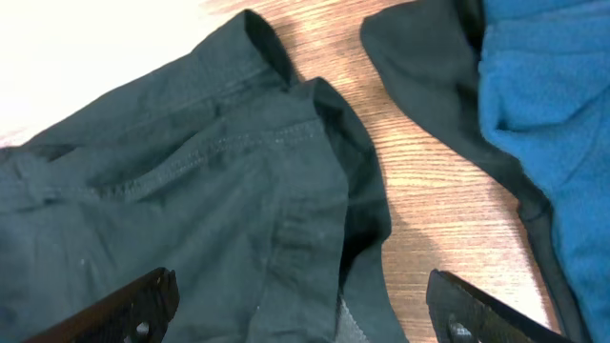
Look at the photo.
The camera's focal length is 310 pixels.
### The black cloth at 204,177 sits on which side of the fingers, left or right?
left

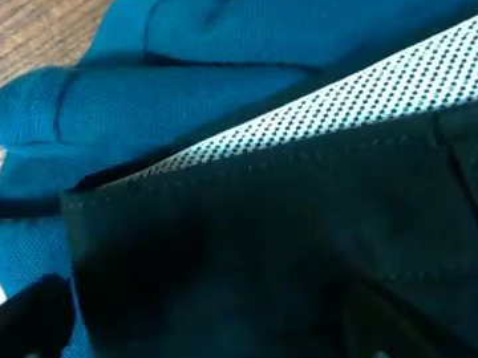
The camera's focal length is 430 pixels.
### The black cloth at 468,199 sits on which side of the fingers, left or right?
right

